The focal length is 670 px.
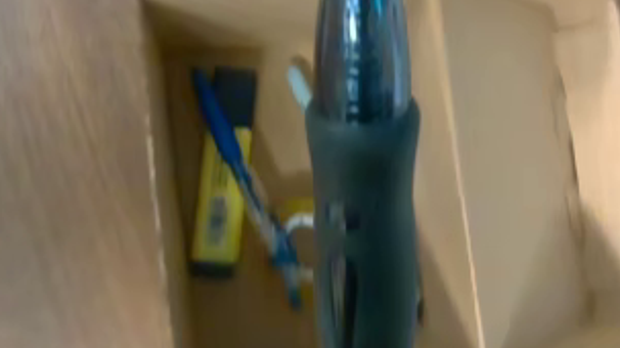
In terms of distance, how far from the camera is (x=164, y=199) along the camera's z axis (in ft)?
1.111

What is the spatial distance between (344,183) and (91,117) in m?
0.340

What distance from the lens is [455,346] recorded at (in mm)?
370

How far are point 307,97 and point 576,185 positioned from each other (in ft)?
0.585

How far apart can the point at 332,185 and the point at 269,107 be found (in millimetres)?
323

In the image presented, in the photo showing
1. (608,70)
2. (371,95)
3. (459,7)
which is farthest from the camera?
(608,70)

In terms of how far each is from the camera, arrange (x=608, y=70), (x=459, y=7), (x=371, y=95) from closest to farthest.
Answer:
(x=371, y=95)
(x=459, y=7)
(x=608, y=70)

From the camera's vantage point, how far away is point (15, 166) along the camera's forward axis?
38.3 cm

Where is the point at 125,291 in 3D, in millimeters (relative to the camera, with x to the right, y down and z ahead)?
(-102, 66, 383)

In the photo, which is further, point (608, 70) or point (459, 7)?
point (608, 70)

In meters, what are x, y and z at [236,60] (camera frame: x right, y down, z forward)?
(-0.042, -0.066, 0.393)

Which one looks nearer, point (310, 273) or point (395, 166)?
point (395, 166)

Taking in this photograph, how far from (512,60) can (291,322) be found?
0.196 metres

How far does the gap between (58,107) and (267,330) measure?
0.173 meters

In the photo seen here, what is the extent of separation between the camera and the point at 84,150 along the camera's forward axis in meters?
0.387

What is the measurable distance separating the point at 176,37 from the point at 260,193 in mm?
97

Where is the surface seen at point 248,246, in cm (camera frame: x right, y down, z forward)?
(-3.4, 4.2, 38.7)

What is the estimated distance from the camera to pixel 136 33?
0.394 m

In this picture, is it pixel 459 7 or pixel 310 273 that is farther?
pixel 310 273

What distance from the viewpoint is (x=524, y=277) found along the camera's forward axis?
0.375 meters

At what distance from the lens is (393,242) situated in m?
0.078

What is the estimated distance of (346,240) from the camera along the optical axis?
7.8cm

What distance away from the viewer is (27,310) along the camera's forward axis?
378mm
